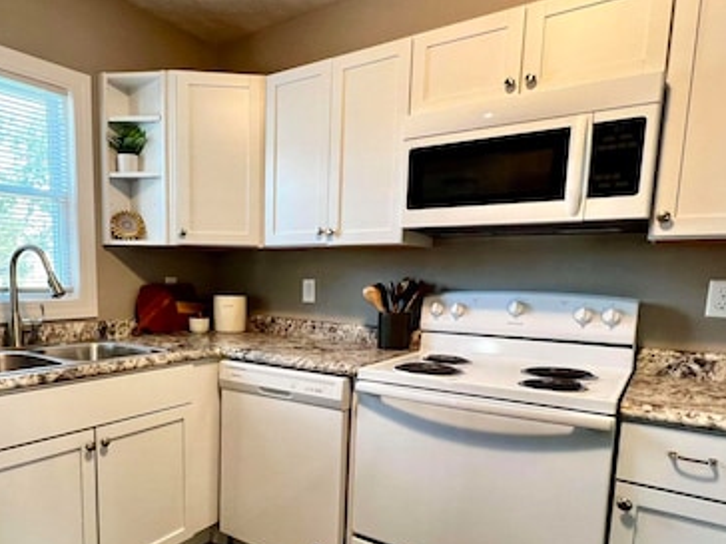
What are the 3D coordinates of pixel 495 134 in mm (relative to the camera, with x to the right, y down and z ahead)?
(405, -431, 1912)

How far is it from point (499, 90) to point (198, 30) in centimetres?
173

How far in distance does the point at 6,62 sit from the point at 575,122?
204 centimetres

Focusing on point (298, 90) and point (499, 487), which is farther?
point (298, 90)

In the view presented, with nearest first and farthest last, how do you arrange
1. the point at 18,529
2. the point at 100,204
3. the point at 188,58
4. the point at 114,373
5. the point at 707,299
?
the point at 18,529 → the point at 114,373 → the point at 707,299 → the point at 100,204 → the point at 188,58

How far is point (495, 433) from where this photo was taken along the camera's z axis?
1.56 m

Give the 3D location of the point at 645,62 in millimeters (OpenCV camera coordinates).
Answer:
(774, -575, 1783)

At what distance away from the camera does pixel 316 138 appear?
2312 millimetres

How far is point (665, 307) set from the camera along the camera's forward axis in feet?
6.52

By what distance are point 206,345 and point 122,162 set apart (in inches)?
37.9

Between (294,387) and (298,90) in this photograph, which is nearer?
(294,387)

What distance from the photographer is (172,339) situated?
88.9 inches

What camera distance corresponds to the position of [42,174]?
2083 mm

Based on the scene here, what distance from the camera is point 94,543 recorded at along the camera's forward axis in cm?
155

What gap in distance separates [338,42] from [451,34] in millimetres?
781

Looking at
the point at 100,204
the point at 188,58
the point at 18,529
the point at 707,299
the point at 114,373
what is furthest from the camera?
the point at 188,58

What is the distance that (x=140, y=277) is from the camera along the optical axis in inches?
97.4

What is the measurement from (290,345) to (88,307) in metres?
0.95

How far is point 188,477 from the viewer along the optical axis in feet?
6.33

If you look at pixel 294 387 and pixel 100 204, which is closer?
pixel 294 387

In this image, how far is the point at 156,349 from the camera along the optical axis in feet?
6.47

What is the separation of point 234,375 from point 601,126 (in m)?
1.49

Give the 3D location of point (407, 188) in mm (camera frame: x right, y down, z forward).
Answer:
(139, -293, 2070)
